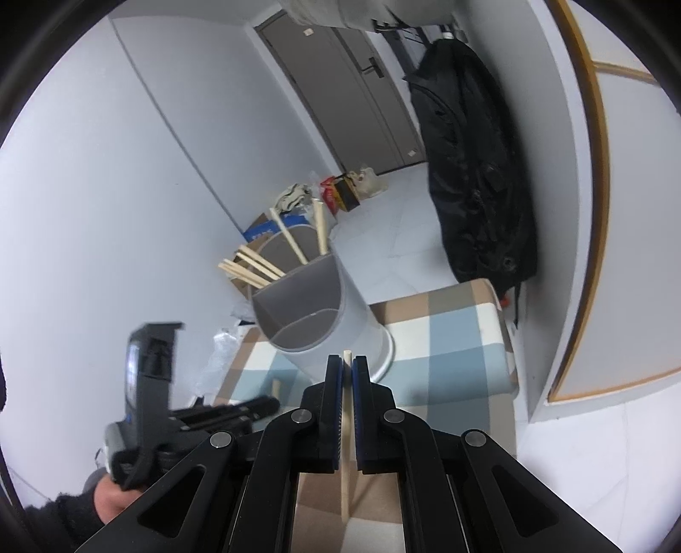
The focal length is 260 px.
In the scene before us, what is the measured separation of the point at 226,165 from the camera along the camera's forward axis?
1298 millimetres

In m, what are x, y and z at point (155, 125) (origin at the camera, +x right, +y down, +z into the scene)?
(-0.998, -0.876, 0.854)

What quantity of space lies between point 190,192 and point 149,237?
344 millimetres

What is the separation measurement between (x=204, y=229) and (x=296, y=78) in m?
1.786

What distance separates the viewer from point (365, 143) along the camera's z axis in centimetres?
215.4

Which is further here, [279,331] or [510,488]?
[279,331]

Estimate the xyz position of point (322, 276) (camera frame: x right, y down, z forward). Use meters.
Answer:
(-0.026, -0.019, 0.268)

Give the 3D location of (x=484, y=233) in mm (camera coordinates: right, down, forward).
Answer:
(200, -91, 342)

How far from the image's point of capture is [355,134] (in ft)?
6.930

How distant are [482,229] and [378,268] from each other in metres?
0.883

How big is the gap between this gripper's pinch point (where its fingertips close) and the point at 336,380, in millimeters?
27

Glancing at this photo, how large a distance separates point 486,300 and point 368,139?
7.635 feet

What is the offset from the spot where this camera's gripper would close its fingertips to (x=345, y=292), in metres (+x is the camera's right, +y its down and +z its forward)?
(-0.003, -0.039, 0.109)

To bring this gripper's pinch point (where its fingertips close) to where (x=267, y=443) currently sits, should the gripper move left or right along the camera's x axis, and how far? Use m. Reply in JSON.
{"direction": "left", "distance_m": 0.025}

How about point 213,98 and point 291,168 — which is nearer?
point 213,98

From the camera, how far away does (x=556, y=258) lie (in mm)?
252

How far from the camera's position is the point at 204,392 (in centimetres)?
90.0

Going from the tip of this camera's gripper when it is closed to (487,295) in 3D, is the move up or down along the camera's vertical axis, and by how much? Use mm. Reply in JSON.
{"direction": "up", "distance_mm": 36}

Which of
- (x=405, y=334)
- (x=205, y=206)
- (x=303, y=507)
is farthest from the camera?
(x=205, y=206)

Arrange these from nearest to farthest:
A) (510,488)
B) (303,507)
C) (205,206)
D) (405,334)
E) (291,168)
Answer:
(510,488) < (303,507) < (405,334) < (205,206) < (291,168)

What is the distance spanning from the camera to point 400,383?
0.278 metres

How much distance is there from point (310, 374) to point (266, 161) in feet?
5.819

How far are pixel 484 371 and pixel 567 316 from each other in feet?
0.445

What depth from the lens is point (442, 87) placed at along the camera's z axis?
0.768 feet

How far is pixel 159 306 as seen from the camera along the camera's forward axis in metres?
0.913

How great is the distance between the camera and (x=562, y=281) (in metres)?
0.245

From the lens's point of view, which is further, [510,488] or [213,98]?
[213,98]
